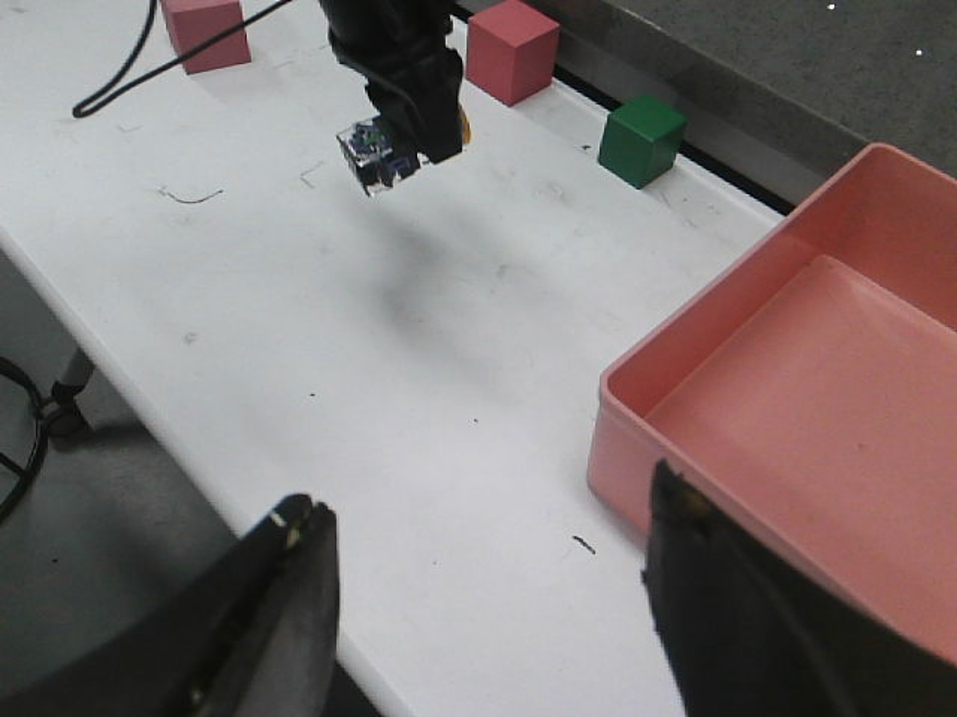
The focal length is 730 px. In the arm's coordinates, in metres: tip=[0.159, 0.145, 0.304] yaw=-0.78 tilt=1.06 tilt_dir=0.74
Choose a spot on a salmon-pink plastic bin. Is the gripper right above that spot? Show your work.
Salmon-pink plastic bin: at (796, 389)
Where the gripper would land: below the picture
Offset right in the picture ≈ 0.236 m
Offset up in the picture ≈ 0.246 m
Picture right, in the arm's axes = (cos(yaw), sin(yaw)) = (cos(-0.78), sin(-0.78)) = (0.711, -0.703)
Picture up, in the arm's axes = (-sin(yaw), cos(yaw)) = (0.703, 0.711)
Move = offset right * picture right + offset up * picture up = 0.236 * (0.711, -0.703) + 0.246 * (0.703, 0.711) = (0.341, 0.009) m
Target = tip + move = (0.159, 0.145) + (0.341, 0.009) = (0.500, 0.154) m
Distance to move = sqrt(0.341^2 + 0.009^2) = 0.341 m
Lined up (within 0.02 m)? 0.341 >= 0.02, so no
